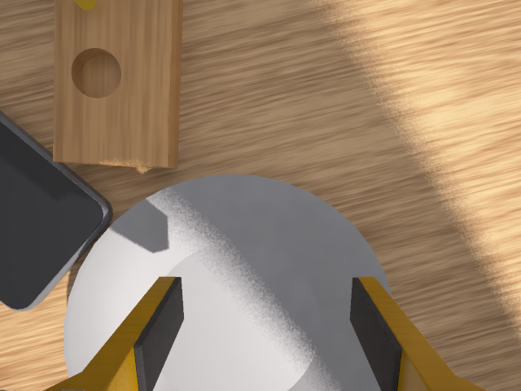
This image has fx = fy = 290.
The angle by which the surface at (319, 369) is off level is 25°.
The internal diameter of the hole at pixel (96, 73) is 0.023 m.
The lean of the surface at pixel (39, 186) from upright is 90°.
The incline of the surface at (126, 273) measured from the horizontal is 19°.
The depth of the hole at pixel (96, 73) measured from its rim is 0.008 m.
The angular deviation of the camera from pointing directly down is 4°.
